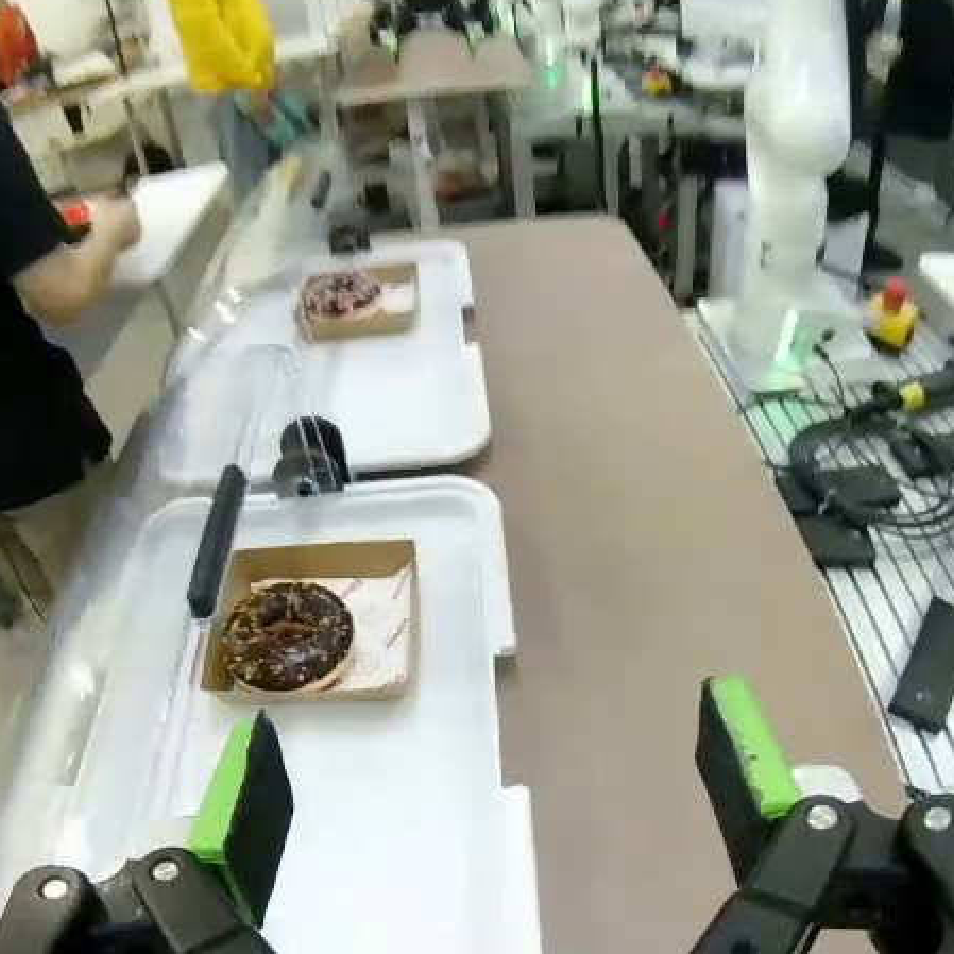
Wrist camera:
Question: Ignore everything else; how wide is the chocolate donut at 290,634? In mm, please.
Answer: I'd say 90 mm.

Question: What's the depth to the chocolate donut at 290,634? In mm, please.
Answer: Around 529 mm.

